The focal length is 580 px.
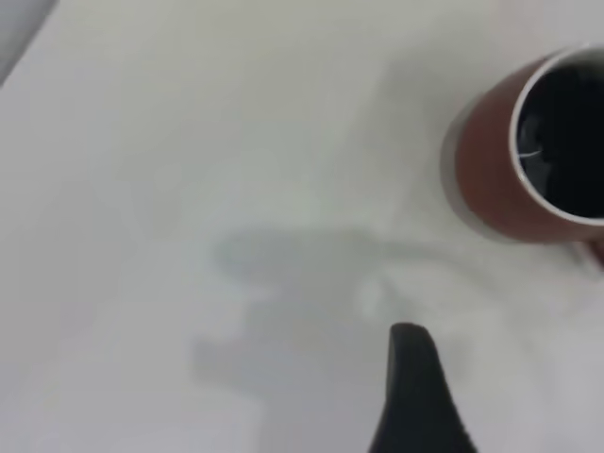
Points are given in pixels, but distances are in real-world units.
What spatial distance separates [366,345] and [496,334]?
0.251 feet

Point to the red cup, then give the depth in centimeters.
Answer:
[528,152], 32.5 centimeters

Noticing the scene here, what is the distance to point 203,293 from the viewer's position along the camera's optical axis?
348 mm

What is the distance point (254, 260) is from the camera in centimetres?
34.7

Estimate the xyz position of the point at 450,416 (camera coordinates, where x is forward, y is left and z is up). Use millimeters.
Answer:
(90, -22, -28)

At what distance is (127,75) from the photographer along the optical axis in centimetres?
35.2

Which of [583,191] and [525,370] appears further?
[525,370]

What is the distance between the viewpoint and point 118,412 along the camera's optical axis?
13.71 inches

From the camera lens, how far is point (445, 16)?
0.35m

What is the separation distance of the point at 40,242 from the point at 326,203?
174 mm

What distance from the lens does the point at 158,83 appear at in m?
0.35

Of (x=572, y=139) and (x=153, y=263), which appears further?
(x=153, y=263)

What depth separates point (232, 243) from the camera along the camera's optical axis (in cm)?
34.8

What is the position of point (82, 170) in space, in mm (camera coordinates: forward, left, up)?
(351, 136, 38)

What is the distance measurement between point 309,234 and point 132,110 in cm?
13.0

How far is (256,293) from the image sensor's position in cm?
34.7

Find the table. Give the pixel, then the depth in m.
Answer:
[190,142], 0.349 m

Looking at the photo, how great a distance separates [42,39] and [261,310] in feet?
0.70
